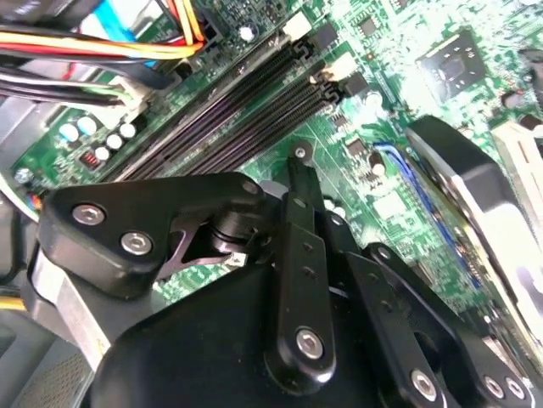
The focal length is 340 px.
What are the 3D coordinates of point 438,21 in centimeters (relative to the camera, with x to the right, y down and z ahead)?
(6.5, -6.9, 12.8)

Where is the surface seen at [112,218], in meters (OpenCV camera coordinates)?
(-0.037, 0.004, 0.077)

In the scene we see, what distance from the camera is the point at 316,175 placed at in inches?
6.12

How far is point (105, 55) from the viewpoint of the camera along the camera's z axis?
3.76 inches

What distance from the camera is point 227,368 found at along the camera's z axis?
6.1 cm

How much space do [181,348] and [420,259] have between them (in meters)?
0.17

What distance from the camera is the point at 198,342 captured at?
6.2 centimetres

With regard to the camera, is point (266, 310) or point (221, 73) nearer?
point (266, 310)

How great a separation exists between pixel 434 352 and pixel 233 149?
11.0 cm

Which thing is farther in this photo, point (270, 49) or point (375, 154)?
point (375, 154)

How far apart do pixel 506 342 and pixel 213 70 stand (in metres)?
0.22

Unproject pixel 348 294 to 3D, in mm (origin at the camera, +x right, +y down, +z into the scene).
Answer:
(22, 26, 93)

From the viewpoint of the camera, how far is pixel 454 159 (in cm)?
9.4

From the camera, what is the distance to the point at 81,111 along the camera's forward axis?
150mm

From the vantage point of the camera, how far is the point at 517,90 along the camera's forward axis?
0.14 metres

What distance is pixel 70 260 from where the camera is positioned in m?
0.07

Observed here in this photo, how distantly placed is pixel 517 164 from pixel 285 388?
142mm

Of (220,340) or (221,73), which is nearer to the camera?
(220,340)

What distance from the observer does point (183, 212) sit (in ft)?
0.30

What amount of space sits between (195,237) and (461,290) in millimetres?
172

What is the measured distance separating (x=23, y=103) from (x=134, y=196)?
0.12m

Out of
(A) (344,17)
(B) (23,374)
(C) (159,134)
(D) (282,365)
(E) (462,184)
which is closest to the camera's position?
(D) (282,365)

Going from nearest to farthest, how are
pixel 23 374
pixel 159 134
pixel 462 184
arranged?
1. pixel 462 184
2. pixel 159 134
3. pixel 23 374
